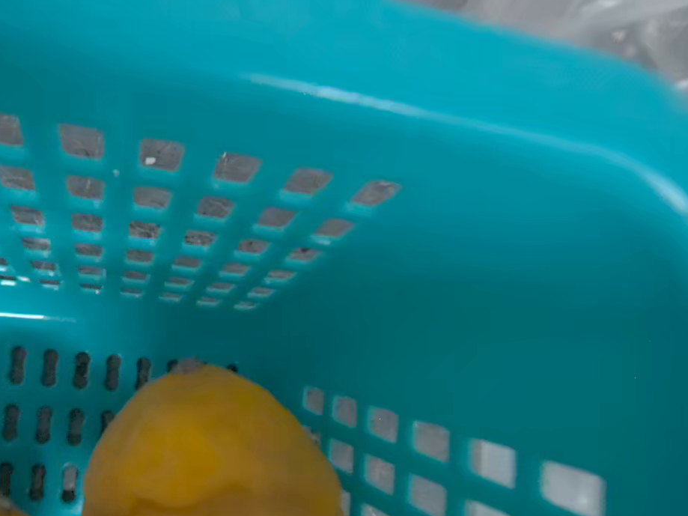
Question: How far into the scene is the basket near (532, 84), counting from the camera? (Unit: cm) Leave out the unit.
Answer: 6.3

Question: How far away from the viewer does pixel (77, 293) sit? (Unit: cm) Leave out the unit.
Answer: 12.2

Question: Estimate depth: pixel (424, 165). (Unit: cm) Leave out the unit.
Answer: 6.7

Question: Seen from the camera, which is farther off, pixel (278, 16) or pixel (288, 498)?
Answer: pixel (288, 498)

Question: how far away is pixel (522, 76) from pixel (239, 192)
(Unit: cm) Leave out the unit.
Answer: 3.7

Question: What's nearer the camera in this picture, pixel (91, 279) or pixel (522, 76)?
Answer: pixel (522, 76)

